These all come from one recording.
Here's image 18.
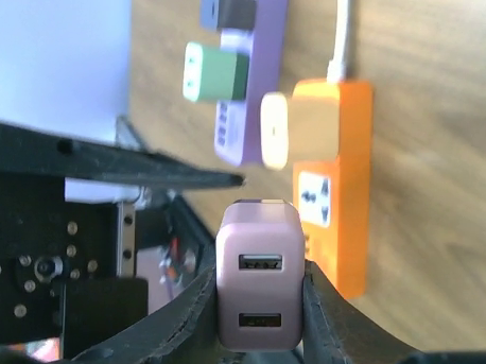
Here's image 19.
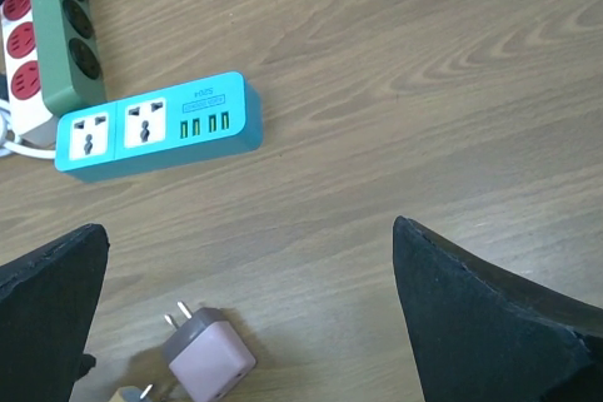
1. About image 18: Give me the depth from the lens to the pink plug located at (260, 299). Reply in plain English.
From where the picture was taken, the pink plug located at (260, 299) is about 10.8 cm away.
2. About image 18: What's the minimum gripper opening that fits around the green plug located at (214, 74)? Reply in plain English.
The width across the green plug located at (214, 74) works out to 5.1 cm.
